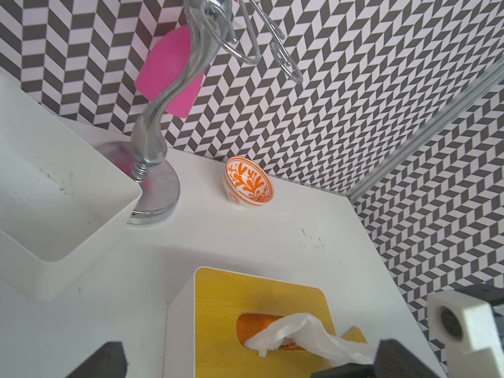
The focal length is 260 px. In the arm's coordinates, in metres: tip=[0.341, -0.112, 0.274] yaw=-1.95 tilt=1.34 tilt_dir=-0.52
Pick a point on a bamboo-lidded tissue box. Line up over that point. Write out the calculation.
Bamboo-lidded tissue box: at (218, 312)
Where the gripper would land: below the image
Gap right in the image ≈ 0.075 m
Gap up in the image ≈ 0.099 m
Image right, in the arm's axes = (cos(yaw), sin(yaw)) = (cos(-1.95), sin(-1.95)) = (-0.370, -0.929)
Image up, in the arm's axes = (-sin(yaw), cos(yaw)) = (0.929, -0.370)
Move = gap right × image right + gap up × image up = 0.075 × (-0.370, -0.929) + 0.099 × (0.929, -0.370) = (0.064, -0.106) m
Goal = tip + move = (0.341, -0.112) + (0.064, -0.106) = (0.405, -0.218) m
Distance to move = √(0.064² + (-0.106)²) = 0.124 m
Already lined up (within 0.02 m)? 0.124 ≥ 0.02, so no
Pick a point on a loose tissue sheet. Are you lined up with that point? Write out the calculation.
Loose tissue sheet: at (299, 333)
Where the gripper would land: below the image
Gap right in the image ≈ 0.149 m
Gap up in the image ≈ 0.080 m
Image right, in the arm's axes = (cos(yaw), sin(yaw)) = (cos(-1.95), sin(-1.95)) = (-0.370, -0.929)
Image up, in the arm's axes = (-sin(yaw), cos(yaw)) = (0.929, -0.370)
Move = gap right × image right + gap up × image up = 0.149 × (-0.370, -0.929) + 0.080 × (0.929, -0.370) = (0.019, -0.168) m
Goal = tip + move = (0.341, -0.112) + (0.019, -0.168) = (0.360, -0.280) m
Distance to move = √(0.019² + (-0.168)²) = 0.169 m
Lined up (within 0.02 m)? 0.169 ≥ 0.02, so no
